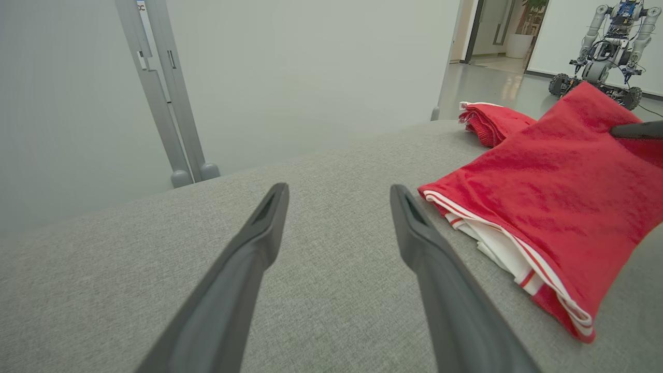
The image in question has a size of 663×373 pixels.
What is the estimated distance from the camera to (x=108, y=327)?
166mm

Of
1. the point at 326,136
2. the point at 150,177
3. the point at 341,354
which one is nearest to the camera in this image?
the point at 341,354

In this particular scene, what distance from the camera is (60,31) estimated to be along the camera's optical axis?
1.310ft

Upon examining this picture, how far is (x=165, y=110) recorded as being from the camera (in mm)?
545

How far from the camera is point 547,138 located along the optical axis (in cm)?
25.1

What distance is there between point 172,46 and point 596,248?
27.62 inches

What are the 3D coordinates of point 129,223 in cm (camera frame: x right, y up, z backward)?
(-21.7, -4.9, -26.4)

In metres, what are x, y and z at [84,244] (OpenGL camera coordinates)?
(-0.241, -0.066, -0.235)

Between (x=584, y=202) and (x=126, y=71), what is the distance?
2.351ft

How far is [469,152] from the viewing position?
422mm

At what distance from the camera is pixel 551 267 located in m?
0.192

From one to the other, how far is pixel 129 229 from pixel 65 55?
1.338ft

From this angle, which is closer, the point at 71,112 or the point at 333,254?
the point at 333,254

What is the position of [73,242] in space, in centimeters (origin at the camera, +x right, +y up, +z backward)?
(-25.7, -6.5, -23.8)

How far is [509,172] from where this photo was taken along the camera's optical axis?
10.16 inches

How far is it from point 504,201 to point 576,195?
2.27 inches

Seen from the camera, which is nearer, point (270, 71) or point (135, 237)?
point (135, 237)

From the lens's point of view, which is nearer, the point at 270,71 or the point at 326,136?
the point at 270,71

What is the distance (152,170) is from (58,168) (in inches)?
6.36

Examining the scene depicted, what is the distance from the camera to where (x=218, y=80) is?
0.578 metres

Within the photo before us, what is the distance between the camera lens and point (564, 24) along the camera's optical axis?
2850 mm

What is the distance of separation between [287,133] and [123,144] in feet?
1.268

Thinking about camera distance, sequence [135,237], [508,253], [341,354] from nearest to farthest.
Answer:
1. [341,354]
2. [508,253]
3. [135,237]
